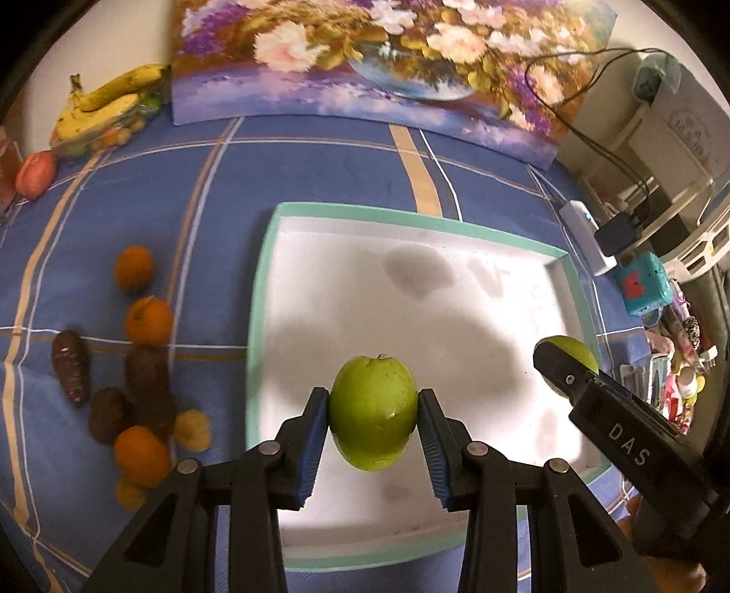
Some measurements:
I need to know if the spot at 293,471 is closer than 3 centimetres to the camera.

no

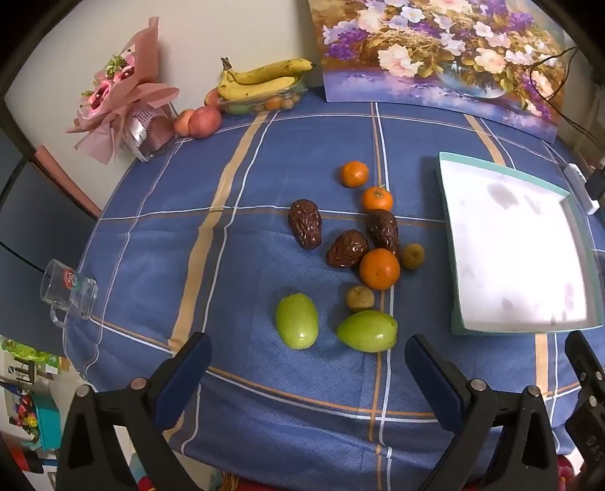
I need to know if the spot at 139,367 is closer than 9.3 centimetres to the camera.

no

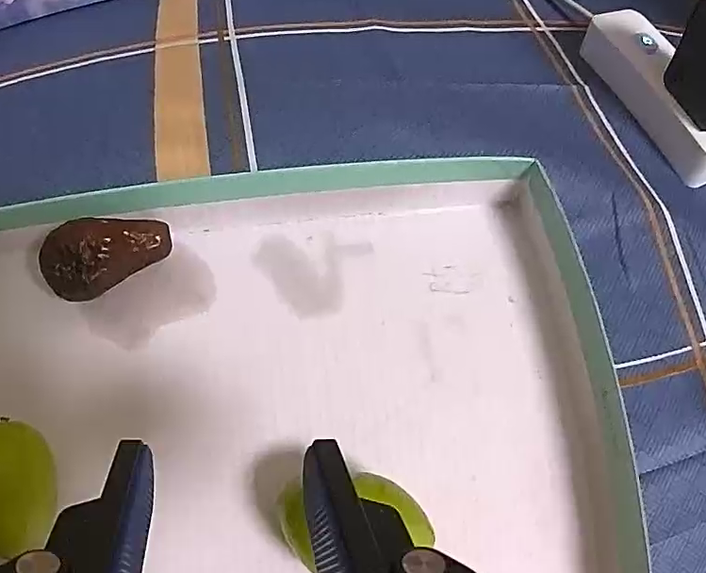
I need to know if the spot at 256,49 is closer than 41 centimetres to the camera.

yes

